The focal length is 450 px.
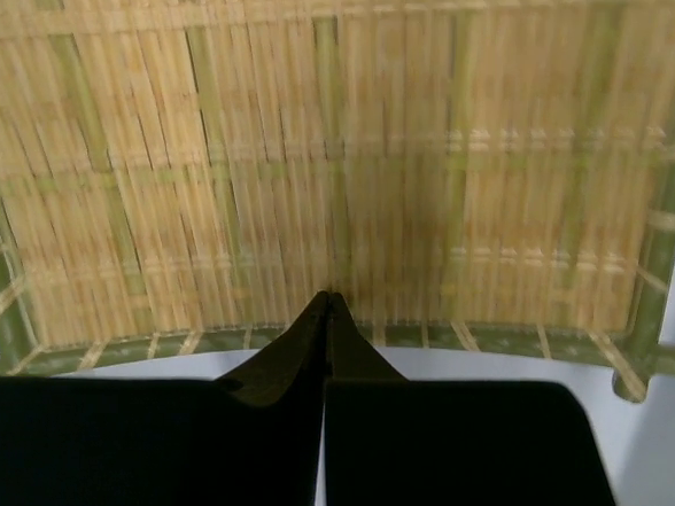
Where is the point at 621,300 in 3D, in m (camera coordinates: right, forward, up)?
(0.087, 0.135, -0.014)

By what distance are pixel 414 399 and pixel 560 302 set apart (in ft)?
0.416

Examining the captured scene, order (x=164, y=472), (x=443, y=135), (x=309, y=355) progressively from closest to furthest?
(x=164, y=472) → (x=309, y=355) → (x=443, y=135)

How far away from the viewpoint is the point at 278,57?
116 millimetres

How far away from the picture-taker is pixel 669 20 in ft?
0.353

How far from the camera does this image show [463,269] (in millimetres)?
143

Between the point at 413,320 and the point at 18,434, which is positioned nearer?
the point at 18,434

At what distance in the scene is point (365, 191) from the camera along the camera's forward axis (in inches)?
5.22

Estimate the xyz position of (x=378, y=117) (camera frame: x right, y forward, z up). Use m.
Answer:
(0.011, 0.122, 0.037)

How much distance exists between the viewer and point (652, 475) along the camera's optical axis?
19.6cm

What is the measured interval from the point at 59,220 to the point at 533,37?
14.6cm

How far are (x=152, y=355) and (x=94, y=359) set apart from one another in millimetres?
18

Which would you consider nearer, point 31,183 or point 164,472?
point 164,472

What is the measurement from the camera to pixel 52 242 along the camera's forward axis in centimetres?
14.3

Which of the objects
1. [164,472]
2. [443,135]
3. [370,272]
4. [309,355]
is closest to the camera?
[164,472]

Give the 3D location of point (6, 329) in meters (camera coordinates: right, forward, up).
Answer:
(-0.104, 0.142, -0.024)

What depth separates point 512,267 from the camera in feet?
0.464

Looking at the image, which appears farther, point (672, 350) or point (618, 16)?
point (672, 350)

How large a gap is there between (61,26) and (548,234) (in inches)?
5.77

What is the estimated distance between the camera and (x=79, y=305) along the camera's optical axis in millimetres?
149

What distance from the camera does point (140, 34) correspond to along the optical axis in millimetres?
115

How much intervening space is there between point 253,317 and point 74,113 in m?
0.082
